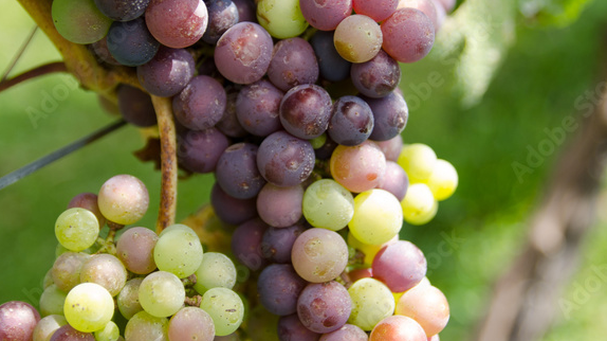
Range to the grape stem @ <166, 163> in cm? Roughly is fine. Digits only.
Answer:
28
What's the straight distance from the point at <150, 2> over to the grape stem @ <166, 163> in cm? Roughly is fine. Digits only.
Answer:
5
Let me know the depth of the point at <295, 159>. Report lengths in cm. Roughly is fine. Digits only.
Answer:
27
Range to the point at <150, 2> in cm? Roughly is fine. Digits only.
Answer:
26
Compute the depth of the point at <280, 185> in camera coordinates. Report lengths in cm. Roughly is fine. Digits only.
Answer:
27
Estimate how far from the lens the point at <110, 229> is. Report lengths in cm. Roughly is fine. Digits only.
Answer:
28
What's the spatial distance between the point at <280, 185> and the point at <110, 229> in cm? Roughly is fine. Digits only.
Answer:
5
